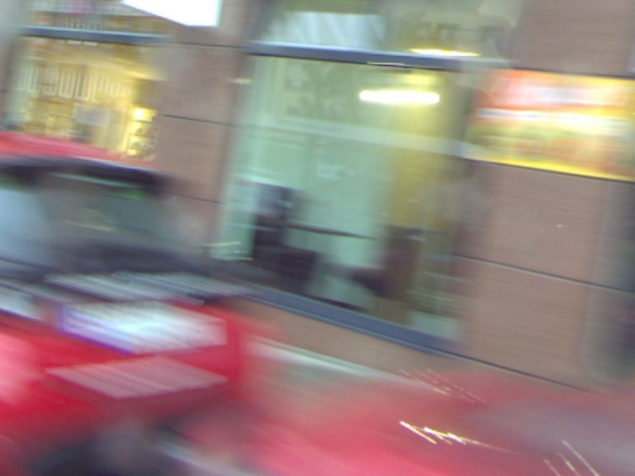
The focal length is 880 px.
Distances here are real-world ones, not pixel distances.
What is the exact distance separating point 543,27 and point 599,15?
16.1 inches

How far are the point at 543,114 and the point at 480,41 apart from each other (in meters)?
3.31

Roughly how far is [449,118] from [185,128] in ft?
14.8

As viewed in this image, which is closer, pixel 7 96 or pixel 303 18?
pixel 303 18

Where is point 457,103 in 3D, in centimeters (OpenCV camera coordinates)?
(188, -172, 1141)

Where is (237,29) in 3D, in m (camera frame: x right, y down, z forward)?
(-0.69, -1.77, 7.76)

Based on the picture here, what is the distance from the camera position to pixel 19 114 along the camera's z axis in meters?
10.3

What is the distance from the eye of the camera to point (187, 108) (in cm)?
807

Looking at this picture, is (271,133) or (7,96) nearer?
(271,133)

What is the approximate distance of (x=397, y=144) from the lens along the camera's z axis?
34.6 ft

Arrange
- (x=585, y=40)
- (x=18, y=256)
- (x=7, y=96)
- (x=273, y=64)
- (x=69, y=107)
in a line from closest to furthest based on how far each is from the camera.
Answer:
(x=18, y=256) < (x=585, y=40) < (x=273, y=64) < (x=7, y=96) < (x=69, y=107)

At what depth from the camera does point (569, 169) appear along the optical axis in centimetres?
573

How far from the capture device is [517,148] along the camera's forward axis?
19.6ft

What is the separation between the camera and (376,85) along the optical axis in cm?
869

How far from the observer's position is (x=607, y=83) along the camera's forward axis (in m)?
5.59

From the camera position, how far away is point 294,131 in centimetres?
907

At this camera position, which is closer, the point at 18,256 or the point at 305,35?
the point at 18,256

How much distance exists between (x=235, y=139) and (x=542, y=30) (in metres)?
2.99

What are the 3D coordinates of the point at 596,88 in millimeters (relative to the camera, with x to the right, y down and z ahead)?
(1860, -959, 5632)

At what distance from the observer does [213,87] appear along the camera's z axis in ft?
25.8

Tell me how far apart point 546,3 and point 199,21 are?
3.35 meters

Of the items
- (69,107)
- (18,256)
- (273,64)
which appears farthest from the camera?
(69,107)

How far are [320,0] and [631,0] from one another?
122 inches
